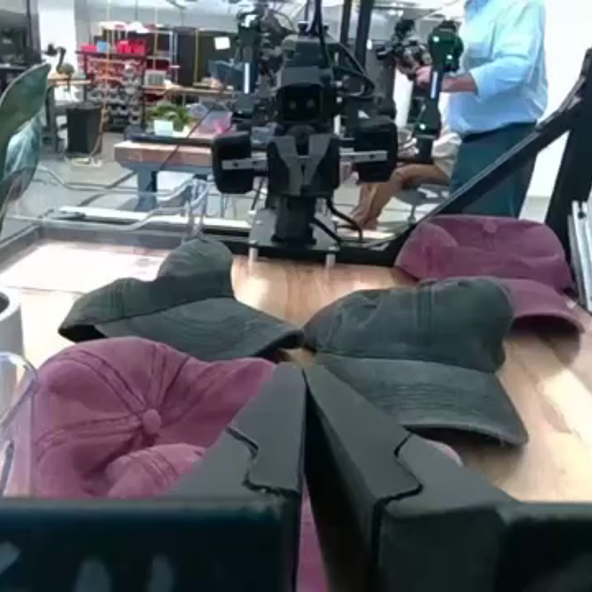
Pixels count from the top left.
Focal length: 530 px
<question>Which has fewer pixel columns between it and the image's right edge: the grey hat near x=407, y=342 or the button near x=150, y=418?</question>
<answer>the grey hat</answer>
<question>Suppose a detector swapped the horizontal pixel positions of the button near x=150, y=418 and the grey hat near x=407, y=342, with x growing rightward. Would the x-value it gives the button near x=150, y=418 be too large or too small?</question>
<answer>too large</answer>
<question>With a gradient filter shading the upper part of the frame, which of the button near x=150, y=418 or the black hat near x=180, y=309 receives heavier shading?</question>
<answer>the black hat</answer>
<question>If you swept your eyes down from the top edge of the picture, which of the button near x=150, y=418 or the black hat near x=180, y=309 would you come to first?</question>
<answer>the black hat</answer>
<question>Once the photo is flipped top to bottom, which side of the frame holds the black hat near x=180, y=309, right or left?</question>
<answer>left</answer>
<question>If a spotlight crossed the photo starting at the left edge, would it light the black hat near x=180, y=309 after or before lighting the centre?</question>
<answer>before</answer>
